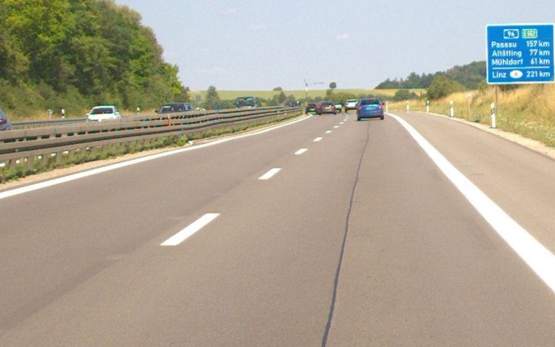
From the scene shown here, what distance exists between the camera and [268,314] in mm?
14785

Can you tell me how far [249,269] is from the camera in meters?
18.7

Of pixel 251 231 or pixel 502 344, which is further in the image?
pixel 251 231

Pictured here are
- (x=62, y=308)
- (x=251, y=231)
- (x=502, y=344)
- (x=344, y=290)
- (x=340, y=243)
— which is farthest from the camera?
(x=251, y=231)

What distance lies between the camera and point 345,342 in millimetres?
13241

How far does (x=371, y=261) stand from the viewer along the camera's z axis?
63.6ft

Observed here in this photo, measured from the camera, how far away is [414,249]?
20680mm

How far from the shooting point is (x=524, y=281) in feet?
56.9

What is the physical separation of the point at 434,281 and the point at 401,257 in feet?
7.90

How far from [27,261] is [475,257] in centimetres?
412

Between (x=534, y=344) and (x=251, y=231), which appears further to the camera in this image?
(x=251, y=231)

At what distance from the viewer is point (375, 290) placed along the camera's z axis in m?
16.6

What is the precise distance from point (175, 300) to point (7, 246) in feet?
19.7

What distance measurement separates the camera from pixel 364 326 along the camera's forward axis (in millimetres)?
14119

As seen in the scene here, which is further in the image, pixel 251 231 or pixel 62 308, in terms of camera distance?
pixel 251 231

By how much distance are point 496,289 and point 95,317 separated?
3564 mm

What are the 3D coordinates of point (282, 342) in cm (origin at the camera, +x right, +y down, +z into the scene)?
(3, 103, 1313)

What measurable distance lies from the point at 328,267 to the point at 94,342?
6016 millimetres

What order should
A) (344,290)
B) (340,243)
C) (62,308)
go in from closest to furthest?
(62,308) < (344,290) < (340,243)

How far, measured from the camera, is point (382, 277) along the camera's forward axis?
17.8 m

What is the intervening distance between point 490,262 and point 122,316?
5270mm

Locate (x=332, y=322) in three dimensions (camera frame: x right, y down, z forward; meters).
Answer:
(0.36, 0.98, 14.27)

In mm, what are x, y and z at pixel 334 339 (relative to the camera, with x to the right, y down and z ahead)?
(353, 1021, 13309)
